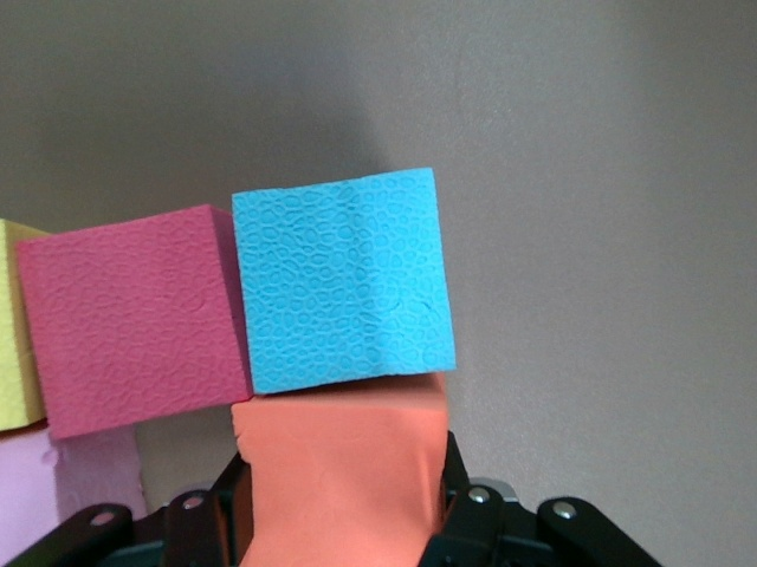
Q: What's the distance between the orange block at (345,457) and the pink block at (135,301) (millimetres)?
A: 76 mm.
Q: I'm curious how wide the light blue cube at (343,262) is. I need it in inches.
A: 2.3 in.
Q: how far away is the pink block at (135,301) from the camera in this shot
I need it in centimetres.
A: 13.3 cm.
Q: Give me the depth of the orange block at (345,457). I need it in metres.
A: 0.125 m.
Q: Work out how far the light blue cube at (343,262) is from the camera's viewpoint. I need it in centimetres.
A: 13.1 cm.
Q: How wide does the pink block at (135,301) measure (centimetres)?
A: 6.1 cm.
